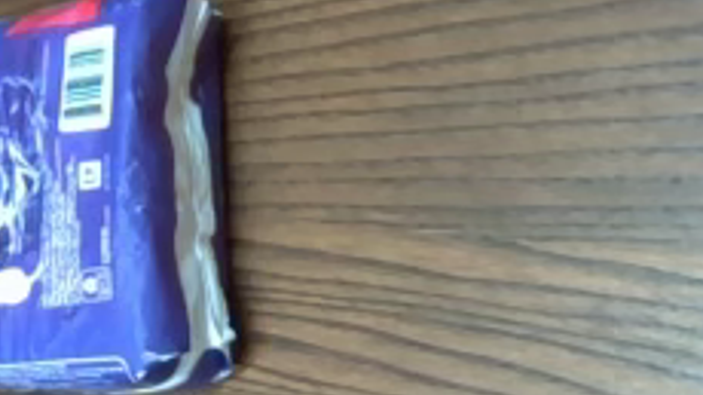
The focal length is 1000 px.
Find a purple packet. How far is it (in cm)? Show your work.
Pixel: (53, 212)
Opposite edges: (53, 10), (53, 387)
Span in pixels = 387 − 10 = 377 px
Actual span ≈ 12.0 cm
Distance from the camera = focal length × actual span ÷ span in pixels = 1000 × 12.0 ÷ 377 = 31.8 cm
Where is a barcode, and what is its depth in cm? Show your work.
Pixel: (93, 44)
Opposite edges: (84, 131), (88, 30)
Span in pixels = √((88 − 84)² + (131 − 30)²) = 101 px
Actual span ≈ 3.3 cm
Distance from the camera = focal length × actual span ÷ span in pixels = 1000 × 3.3 ÷ 101 = 32.7 cm
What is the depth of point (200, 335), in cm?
31.1
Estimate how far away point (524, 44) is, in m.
0.303
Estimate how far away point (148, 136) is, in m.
0.302
